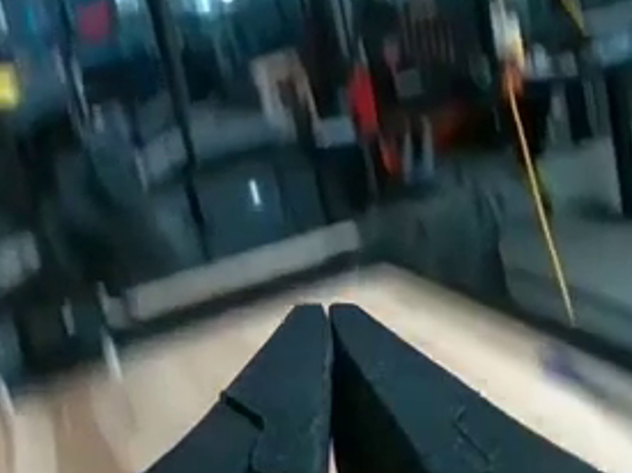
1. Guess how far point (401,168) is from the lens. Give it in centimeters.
I'd estimate 345.3 cm.
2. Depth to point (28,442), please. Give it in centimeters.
Looks like 60.5 cm.
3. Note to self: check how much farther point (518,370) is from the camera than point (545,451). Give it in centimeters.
I'd say 49.8 cm.
